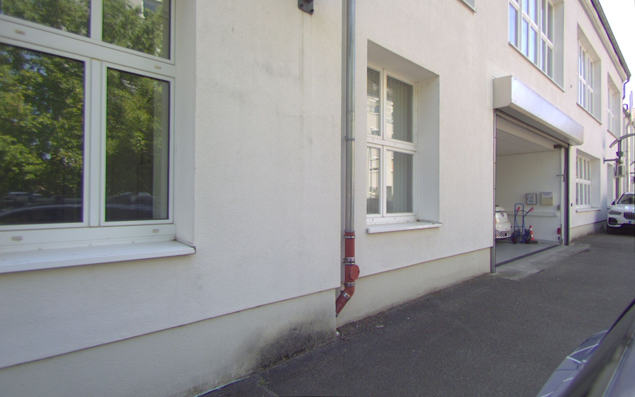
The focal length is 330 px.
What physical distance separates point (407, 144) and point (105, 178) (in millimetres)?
4224

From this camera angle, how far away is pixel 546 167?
11.1 m

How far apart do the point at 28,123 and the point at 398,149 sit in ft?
20.9

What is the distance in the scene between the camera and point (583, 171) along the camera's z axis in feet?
43.7

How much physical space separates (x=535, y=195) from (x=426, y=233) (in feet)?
28.8

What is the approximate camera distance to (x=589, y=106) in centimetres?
1419

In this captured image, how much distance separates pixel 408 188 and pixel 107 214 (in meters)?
4.63

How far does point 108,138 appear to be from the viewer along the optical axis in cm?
246

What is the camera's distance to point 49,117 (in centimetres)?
594

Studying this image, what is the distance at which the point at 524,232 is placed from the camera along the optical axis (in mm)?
10705

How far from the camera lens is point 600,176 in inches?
574

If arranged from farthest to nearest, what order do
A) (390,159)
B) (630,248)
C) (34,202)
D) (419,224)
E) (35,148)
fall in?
(34,202), (630,248), (35,148), (390,159), (419,224)

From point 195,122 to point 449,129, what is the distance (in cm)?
426

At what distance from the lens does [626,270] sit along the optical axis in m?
6.79

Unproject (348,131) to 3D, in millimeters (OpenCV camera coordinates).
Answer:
(400, -690, 3707)

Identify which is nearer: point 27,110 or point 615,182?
point 27,110

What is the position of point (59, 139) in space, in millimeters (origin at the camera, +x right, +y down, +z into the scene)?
(-4662, -975, 6031)

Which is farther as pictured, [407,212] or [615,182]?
[615,182]

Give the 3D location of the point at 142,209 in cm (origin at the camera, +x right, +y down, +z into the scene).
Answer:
(-135, 12, 259)

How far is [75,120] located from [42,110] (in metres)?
0.49

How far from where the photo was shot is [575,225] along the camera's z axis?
36.2 ft

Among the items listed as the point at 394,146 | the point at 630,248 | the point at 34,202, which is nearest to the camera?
the point at 394,146

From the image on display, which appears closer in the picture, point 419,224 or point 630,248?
point 419,224
